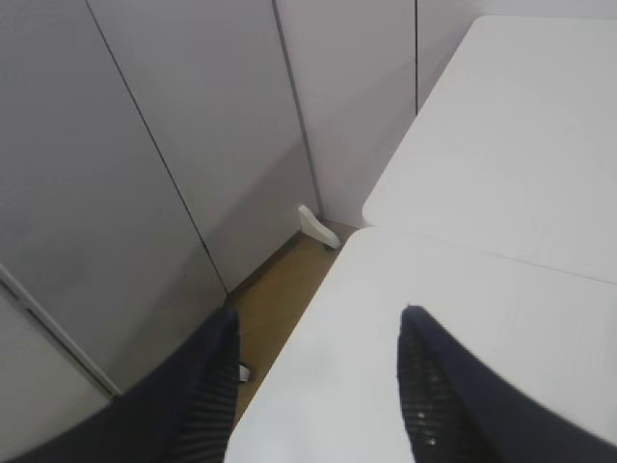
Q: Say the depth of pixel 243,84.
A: Maybe 1.070 metres.
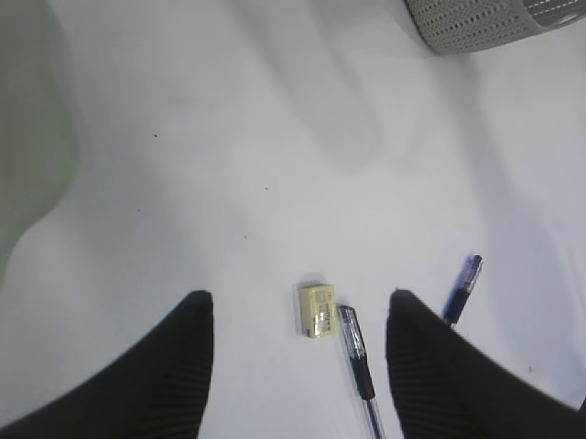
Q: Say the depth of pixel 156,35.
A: Maybe 0.265 metres.
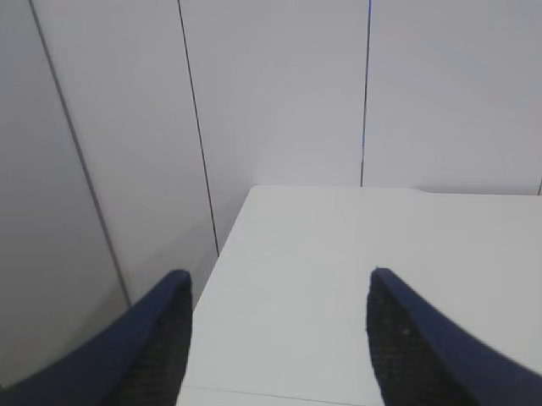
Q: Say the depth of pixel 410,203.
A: Maybe 0.973 metres.
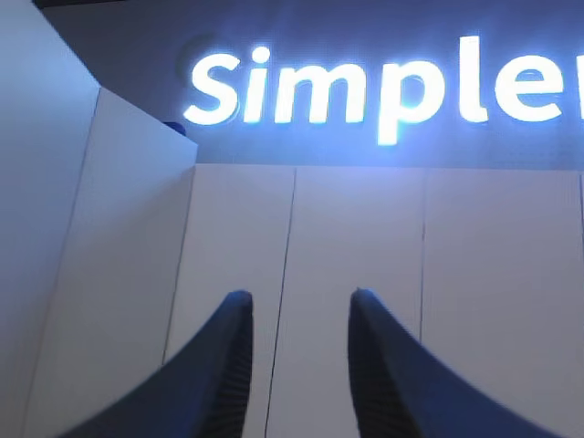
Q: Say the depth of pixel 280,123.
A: Maybe 1.911 metres.
